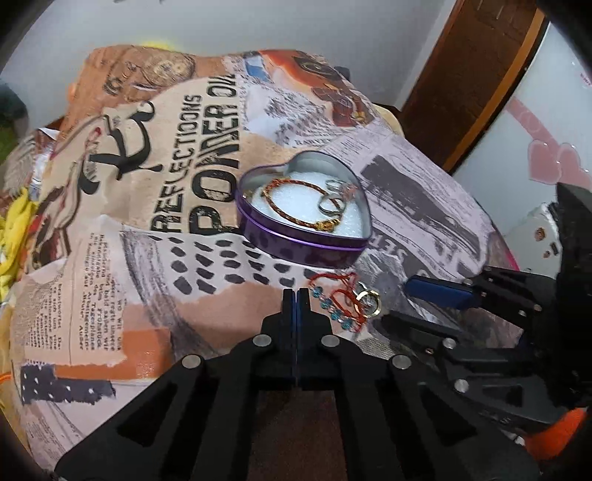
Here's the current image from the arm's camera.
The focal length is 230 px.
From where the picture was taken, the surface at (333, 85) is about 0.489 metres away.
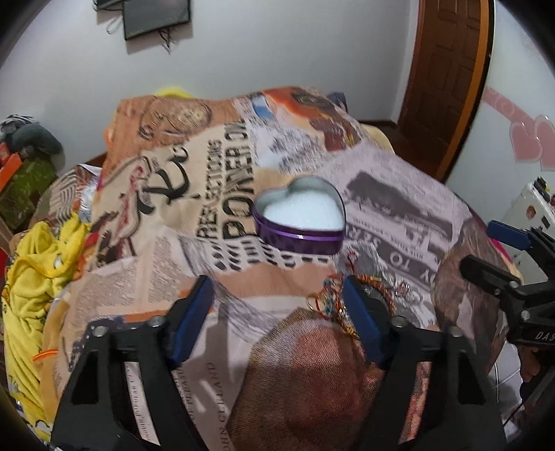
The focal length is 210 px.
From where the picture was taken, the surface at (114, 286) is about 0.136 metres away.
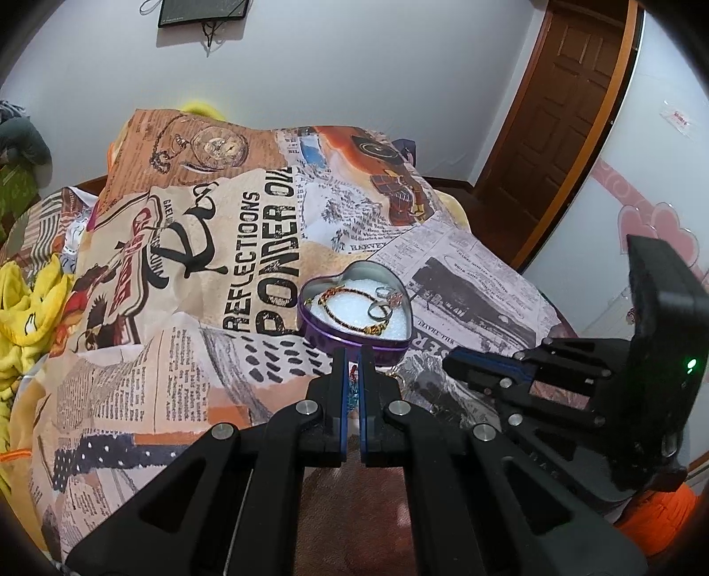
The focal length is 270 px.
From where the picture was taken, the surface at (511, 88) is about 1.408 metres away.
